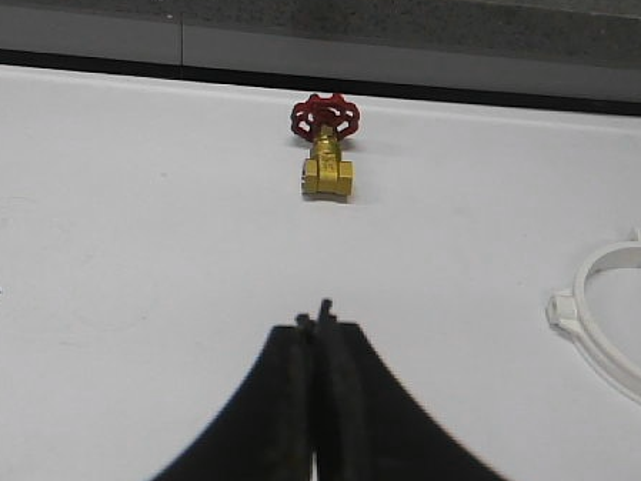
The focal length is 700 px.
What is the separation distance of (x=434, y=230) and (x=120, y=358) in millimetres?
227

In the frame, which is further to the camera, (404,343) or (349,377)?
(404,343)

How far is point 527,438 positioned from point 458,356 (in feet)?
0.191

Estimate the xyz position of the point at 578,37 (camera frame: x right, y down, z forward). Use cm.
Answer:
(20.2, -15.9, 54.7)

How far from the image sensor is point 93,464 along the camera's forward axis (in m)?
0.347

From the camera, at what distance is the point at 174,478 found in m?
0.075

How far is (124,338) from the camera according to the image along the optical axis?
0.397m

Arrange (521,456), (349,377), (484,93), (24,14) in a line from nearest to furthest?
(349,377) < (521,456) < (24,14) < (484,93)

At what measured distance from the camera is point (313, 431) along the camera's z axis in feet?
0.372

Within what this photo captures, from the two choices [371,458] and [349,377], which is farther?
[349,377]

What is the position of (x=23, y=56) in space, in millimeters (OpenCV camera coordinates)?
(-241, -150, 563)

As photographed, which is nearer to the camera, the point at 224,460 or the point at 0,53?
the point at 224,460

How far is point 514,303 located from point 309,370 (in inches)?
14.31

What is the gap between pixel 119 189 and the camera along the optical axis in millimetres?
478

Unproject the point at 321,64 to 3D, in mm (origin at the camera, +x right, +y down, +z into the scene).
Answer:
(1, -146, 576)

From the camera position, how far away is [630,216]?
52.3cm

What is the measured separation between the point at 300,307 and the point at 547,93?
319mm

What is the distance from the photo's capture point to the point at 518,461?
0.376 metres

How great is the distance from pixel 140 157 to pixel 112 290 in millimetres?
122

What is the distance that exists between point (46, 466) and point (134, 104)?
0.968ft

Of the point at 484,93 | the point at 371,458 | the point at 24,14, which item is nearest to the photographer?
the point at 371,458

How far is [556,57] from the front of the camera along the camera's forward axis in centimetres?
56.4

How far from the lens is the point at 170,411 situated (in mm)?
371
